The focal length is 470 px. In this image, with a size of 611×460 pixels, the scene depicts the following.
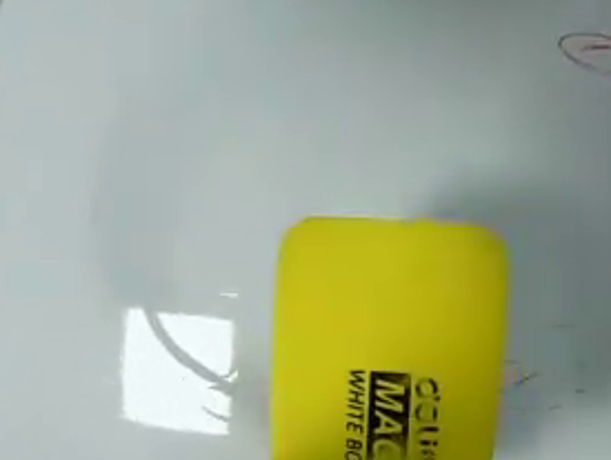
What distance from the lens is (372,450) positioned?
0.264ft

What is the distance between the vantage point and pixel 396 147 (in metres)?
0.189

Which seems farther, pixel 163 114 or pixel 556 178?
pixel 163 114

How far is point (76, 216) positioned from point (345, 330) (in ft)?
0.576

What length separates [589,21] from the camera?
0.180 m

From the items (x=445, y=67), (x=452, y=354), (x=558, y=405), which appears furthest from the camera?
(x=445, y=67)

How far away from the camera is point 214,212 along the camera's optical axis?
19.9cm

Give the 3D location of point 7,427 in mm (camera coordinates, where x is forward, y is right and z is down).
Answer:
(211, -175, 101)

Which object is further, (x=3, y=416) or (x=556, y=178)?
(x=3, y=416)

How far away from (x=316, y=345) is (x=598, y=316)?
0.480ft

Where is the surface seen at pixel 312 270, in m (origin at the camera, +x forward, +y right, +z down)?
(0.090, 0.001, 0.008)

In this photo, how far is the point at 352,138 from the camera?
192mm

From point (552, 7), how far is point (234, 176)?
0.167 meters

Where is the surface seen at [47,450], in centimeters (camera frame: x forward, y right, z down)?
(20.5, -14.4, 10.9)

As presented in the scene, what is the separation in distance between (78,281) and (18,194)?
0.214 feet

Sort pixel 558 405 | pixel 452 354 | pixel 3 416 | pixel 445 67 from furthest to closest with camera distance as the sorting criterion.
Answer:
pixel 3 416
pixel 445 67
pixel 558 405
pixel 452 354

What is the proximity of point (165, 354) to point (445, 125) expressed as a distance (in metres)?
0.155

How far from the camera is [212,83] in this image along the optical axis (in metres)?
0.206

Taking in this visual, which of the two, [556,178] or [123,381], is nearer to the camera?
[556,178]

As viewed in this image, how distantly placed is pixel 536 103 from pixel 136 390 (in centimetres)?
22.0

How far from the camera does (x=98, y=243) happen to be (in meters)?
0.207

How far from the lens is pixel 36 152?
0.220m

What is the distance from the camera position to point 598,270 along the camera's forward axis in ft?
0.556
